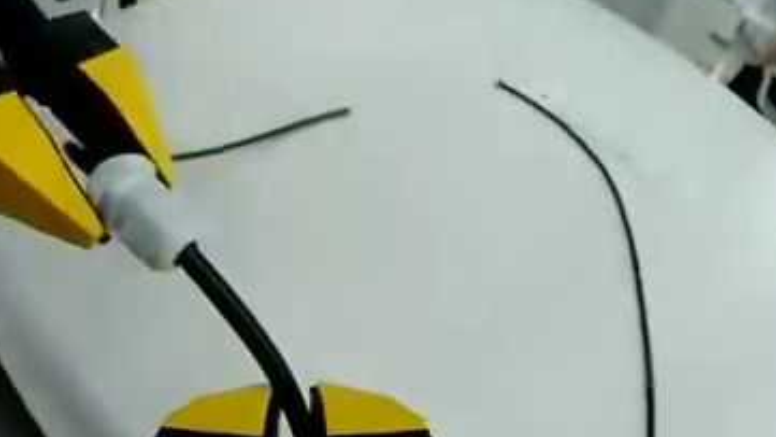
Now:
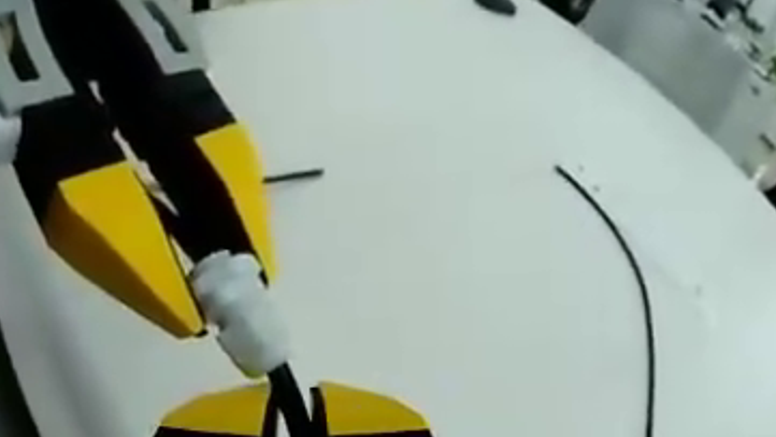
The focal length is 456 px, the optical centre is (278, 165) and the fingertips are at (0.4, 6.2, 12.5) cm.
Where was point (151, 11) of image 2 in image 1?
out of view
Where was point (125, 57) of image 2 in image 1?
[14, 14]
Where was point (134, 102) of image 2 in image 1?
[25, 49]
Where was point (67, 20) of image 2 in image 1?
out of view
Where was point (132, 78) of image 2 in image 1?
[21, 30]
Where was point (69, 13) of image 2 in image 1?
out of view
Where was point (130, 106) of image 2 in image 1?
[22, 55]
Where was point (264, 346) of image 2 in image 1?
[162, 230]
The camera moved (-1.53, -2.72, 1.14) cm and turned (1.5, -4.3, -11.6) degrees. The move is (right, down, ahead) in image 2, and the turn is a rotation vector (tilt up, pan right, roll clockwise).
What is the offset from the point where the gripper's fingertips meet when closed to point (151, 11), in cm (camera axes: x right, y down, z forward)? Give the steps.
Same point in image 1: out of view, so can't triangulate
Estimated depth ≈ 13.6 cm
Right of the camera ≈ -4.0 cm
Down from the camera ≈ -4.9 cm
Offset = (right, down, depth) − fingertips = (-4.0, -4.9, 13.6) − (0.4, 6.2, 12.5) = (-4.4, -11.1, 1.1) cm
Between the fingers? no
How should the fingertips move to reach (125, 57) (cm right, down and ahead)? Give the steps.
Same point in image 1: (14, 14)
Lens distortion: too large to triangulate
Estimated depth ≈ 13.3 cm
Right of the camera ≈ -4.7 cm
Down from the camera ≈ -3.4 cm
Offset = (right, down, depth) − fingertips = (-4.7, -3.4, 13.3) − (0.4, 6.2, 12.5) = (-5.1, -9.6, 0.8) cm
Between the fingers? no
